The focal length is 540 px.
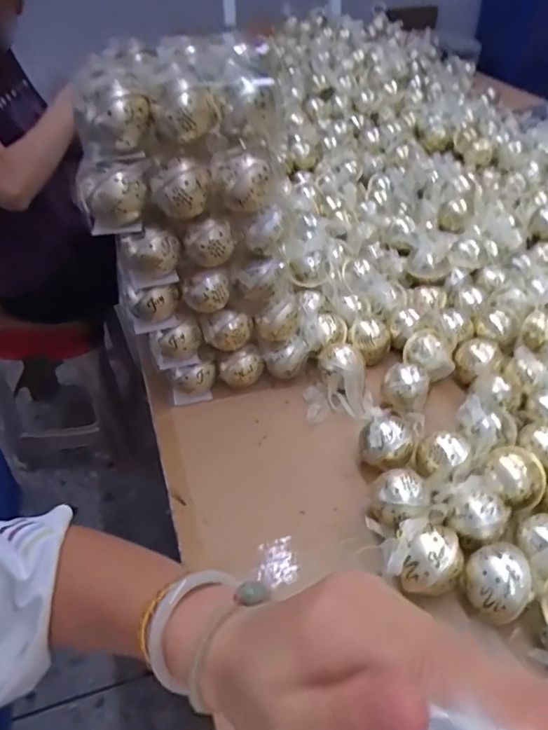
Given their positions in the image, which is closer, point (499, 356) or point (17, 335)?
point (499, 356)

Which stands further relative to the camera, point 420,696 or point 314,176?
point 314,176

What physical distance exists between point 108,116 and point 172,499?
0.35 m

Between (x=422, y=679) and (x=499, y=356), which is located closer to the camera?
(x=422, y=679)

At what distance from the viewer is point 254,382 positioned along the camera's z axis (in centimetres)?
65.4

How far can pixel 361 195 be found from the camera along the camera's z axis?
0.93 m

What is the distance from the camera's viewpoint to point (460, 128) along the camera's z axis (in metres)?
1.04

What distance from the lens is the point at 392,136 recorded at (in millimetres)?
1050

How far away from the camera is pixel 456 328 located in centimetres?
65.8

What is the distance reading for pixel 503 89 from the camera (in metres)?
1.33

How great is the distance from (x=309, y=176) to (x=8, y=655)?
34.65 inches

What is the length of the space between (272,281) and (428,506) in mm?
266

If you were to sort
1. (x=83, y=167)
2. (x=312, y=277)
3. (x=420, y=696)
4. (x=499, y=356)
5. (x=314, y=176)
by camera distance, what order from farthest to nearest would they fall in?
1. (x=314, y=176)
2. (x=312, y=277)
3. (x=499, y=356)
4. (x=83, y=167)
5. (x=420, y=696)

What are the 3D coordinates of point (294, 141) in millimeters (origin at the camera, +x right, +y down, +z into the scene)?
(38, -412, 1002)

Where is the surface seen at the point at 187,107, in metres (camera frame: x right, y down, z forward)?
(-0.069, -0.207, 0.436)

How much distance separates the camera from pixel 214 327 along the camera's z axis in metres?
0.59

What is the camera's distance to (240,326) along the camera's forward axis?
589mm

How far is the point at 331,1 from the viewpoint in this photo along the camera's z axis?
4.663 ft

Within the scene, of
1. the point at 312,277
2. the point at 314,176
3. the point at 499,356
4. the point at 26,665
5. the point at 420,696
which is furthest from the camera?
the point at 314,176

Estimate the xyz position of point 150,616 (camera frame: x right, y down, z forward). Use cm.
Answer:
(-6.0, 12.2, 26.3)

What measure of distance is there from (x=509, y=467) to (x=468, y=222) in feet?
1.46

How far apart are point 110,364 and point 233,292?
0.90m

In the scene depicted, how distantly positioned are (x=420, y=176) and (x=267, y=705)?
926 mm
